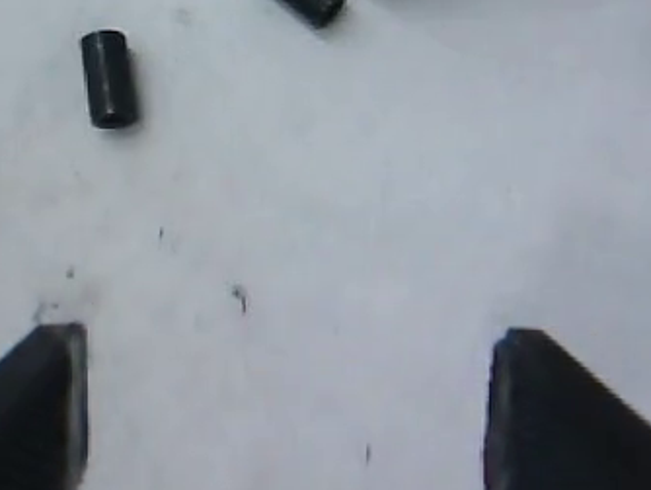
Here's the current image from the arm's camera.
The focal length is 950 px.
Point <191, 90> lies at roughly 13.8 in from the camera.
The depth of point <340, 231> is 13.5 in.
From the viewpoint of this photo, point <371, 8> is 14.0 in away.
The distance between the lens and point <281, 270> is 13.4 in.
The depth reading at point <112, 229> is 13.6 in.
